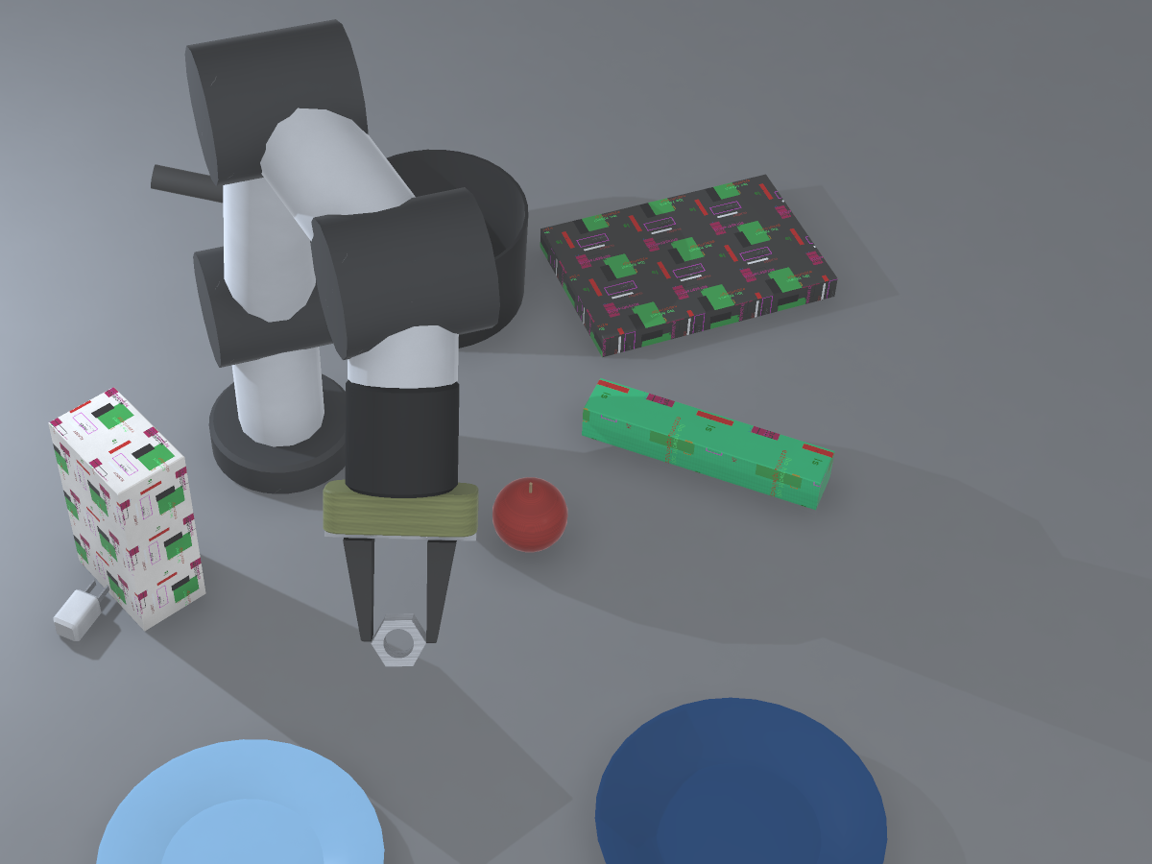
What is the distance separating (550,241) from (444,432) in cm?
62.4

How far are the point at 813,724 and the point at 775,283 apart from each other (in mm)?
487

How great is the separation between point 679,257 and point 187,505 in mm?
563

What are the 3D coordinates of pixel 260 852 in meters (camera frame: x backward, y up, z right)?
(-1.535, -0.307, -0.231)

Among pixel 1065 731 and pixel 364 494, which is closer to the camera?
pixel 364 494

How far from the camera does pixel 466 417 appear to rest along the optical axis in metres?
1.84

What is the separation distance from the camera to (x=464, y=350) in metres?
1.90

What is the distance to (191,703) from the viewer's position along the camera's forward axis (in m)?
1.63

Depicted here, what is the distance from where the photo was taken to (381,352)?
1.35 m

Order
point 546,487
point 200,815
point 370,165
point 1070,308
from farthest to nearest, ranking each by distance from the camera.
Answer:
point 1070,308
point 546,487
point 200,815
point 370,165

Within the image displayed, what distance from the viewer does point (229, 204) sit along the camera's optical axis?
59.05 inches

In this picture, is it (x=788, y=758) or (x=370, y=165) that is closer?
(x=370, y=165)

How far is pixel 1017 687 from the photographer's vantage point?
1.66 meters

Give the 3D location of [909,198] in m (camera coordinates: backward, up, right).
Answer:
(-2.057, 0.229, 0.327)

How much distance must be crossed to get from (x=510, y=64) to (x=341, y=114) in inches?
32.42

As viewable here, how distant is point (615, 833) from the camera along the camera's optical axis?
60.57 inches

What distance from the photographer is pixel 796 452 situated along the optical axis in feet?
5.83
